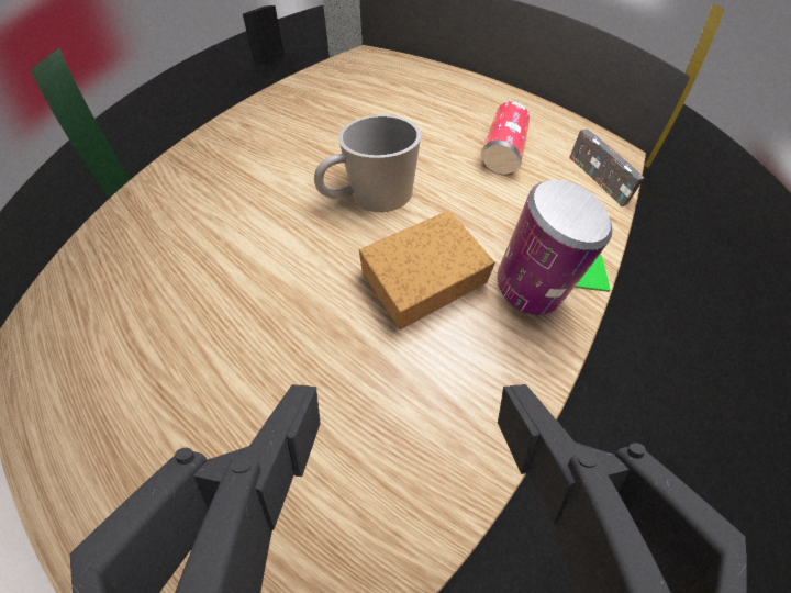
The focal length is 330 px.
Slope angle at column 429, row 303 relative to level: 89°
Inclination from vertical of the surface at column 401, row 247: 90°
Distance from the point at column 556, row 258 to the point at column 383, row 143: 243 mm
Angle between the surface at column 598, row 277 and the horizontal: 0°
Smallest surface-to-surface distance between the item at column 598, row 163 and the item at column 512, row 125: 74 mm
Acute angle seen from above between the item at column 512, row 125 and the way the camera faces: 22°
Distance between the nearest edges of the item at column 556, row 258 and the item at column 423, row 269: 10 mm
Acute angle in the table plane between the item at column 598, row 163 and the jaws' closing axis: 62°
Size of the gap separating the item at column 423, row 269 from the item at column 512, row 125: 125 mm
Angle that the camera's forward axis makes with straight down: 30°
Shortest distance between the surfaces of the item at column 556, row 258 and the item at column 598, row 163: 184 mm
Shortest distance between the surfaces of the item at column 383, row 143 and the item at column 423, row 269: 54 mm
